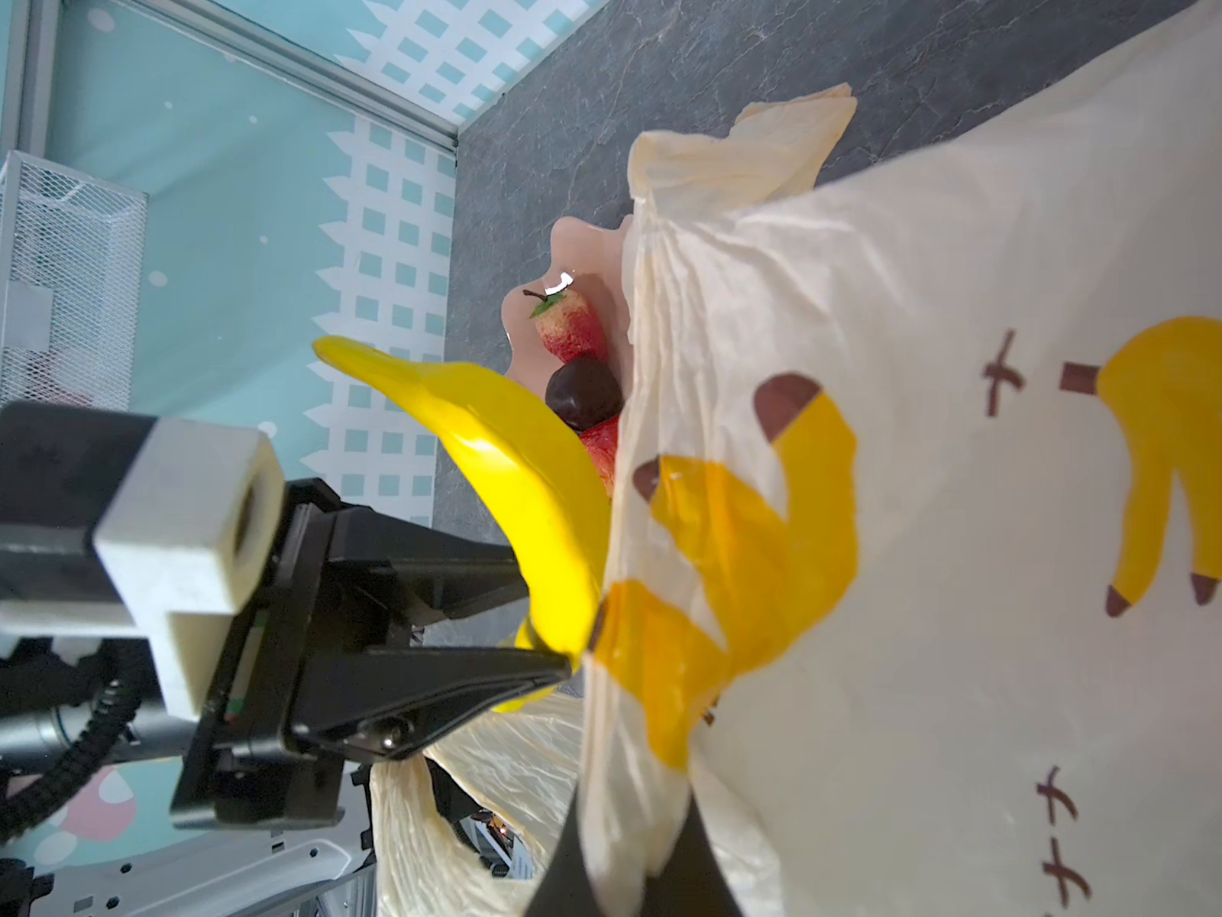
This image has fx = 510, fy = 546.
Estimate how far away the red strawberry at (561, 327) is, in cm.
44.9
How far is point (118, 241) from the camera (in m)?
0.50
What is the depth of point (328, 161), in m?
0.71
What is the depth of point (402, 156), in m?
0.77
